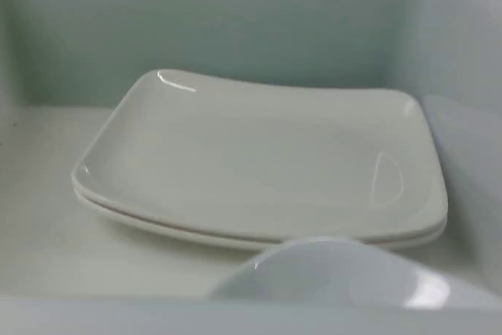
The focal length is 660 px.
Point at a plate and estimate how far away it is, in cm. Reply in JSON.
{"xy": [265, 168], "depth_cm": 46.8}
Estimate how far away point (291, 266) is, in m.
0.323
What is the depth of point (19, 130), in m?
0.535
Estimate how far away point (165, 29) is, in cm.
54.2
